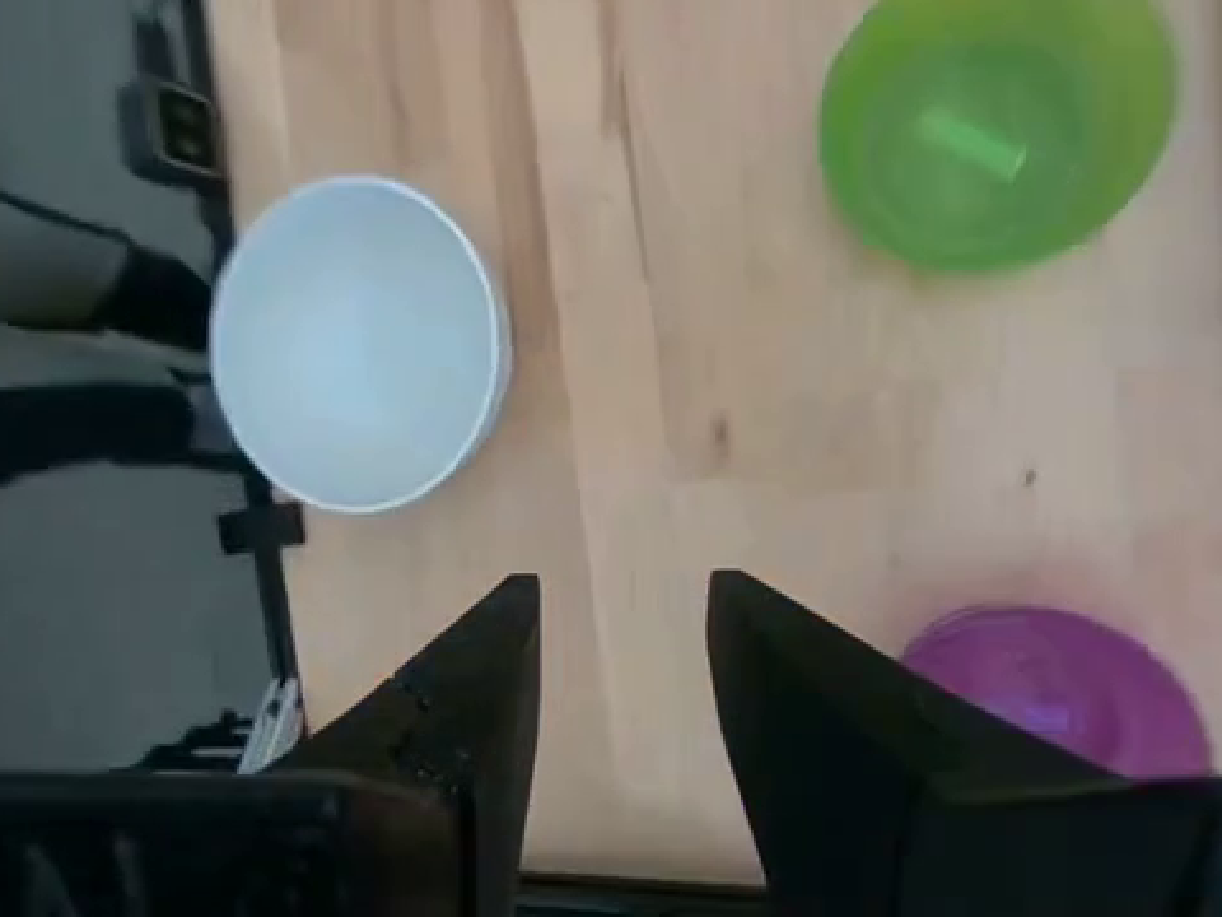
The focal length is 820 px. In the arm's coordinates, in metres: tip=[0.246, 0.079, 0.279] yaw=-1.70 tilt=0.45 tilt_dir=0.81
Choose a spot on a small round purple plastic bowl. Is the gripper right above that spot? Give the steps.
Small round purple plastic bowl: pixel (1055, 689)
Where the gripper would land: (794, 450)
Offset right in the image ≈ 0.108 m
Offset up in the image ≈ -0.096 m
Image right, in the arm's axes = (cos(yaw), sin(yaw)) = (cos(-1.70), sin(-1.70)) = (-0.129, -0.992)
Image up, in the arm's axes = (-sin(yaw), cos(yaw)) = (0.992, -0.129)
Move = offset right × image right + offset up × image up = 0.108 × (-0.129, -0.992) + (-0.096) × (0.992, -0.129) = (-0.109, -0.095) m
New position = tip + move = (0.246, 0.079) + (-0.109, -0.095) = (0.137, -0.016) m
Length of the move = √((-0.109)² + (-0.095)²) = 0.145 m
Lined up (within 0.02 m)? 0.145 ≥ 0.02, so no
